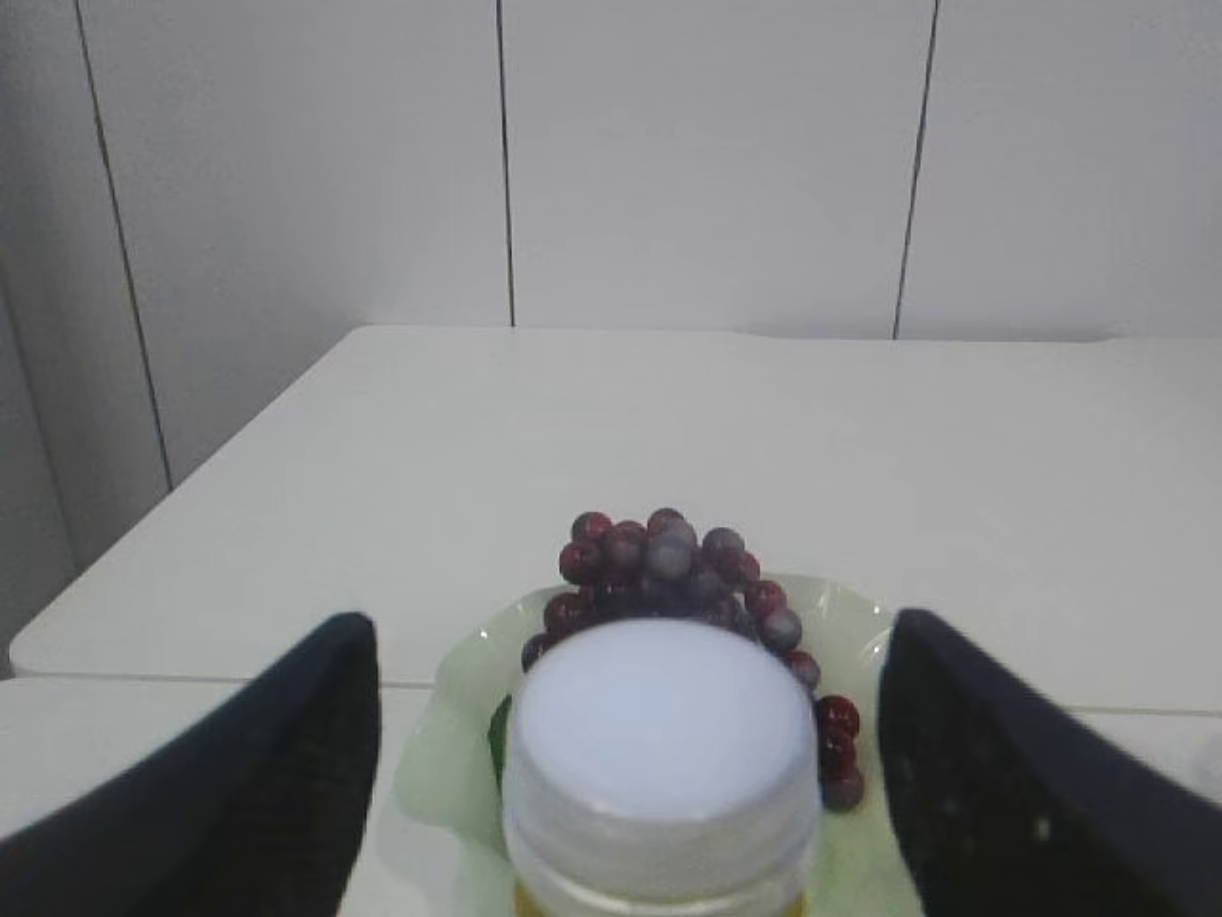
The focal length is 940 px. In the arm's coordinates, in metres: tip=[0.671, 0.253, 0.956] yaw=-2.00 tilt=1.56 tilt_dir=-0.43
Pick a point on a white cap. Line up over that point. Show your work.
White cap: pixel (663, 734)
Going straight down, the gripper lands at: (628, 698)
Error right in the image ≈ 0.004 m
Error up in the image ≈ -0.006 m
Image right, in the arm's axes = (cos(yaw), sin(yaw)) = (cos(-2.00), sin(-2.00)) = (-0.416, -0.909)
Image up, in the arm's axes = (-sin(yaw), cos(yaw)) = (0.909, -0.416)
Move = error right × image right + error up × image up = 0.004 × (-0.416, -0.909) + (-0.006) × (0.909, -0.416) = (-0.007, -0.001) m
Target = tip + move = (0.671, 0.253) + (-0.007, -0.001) = (0.664, 0.252) m
Length of the move = √((-0.007)² + (-0.001)²) = 0.007 m
Lined up to begin with (within 0.02 m)? 0.007 < 0.02, so yes
